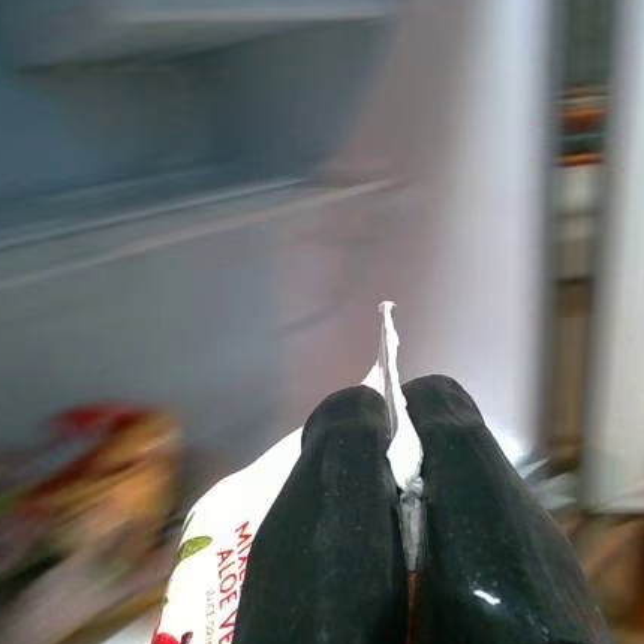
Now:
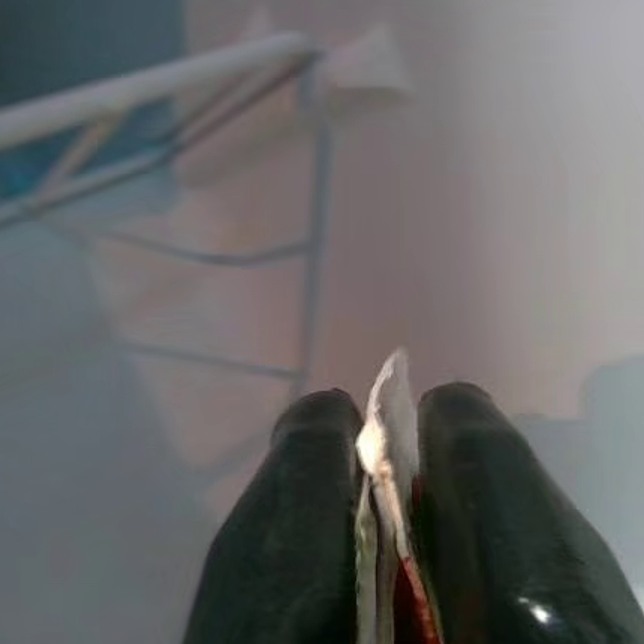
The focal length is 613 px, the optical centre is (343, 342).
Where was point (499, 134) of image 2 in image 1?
[460, 228]
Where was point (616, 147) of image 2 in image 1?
[488, 246]
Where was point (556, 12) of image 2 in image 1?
[482, 204]
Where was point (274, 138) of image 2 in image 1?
[381, 192]
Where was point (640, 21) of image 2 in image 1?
[500, 217]
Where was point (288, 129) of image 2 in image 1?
[388, 192]
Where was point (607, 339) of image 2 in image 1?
[474, 302]
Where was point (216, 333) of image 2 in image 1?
[318, 258]
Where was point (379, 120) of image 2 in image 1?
[424, 206]
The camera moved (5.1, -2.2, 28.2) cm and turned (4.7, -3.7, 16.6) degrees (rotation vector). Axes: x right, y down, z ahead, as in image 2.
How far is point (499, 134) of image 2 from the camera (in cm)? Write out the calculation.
Same point in image 1: (460, 228)
Lens distortion: small
With the camera's turn undone = (460, 228) rotated by (-4.7, 3.7, -16.6) degrees = (469, 243)
Disparity in y = 243 - 134 = 109 px
Pixels from centre = 243 - 342 = -99 px
Depth = (focal length · move down - pixels from centre · move ahead) / disparity = (613 · (-2.2) - (-99) · 28.2) / 109 = (-1348.6 - (-2791.8)) / 109 = 1443.2 / 109 = 13.2 cm
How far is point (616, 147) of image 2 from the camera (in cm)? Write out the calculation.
Same point in image 1: (488, 246)
Lens distortion: small
With the camera's turn undone = (488, 246) rotated by (-4.7, 3.7, -16.6) degrees = (501, 252)
Disparity in x = 501 - 616 = -115 px
Pixels from centre = 501 - 343 = 158 px
Depth = (focal length · move right - pixels from centre · move ahead) / disparity = (613 · 5.1 - 158 · 28.2) / (-115) = (3126.3 - 4455.6) / (-115) = -1329.3 / (-115) = 11.6 cm
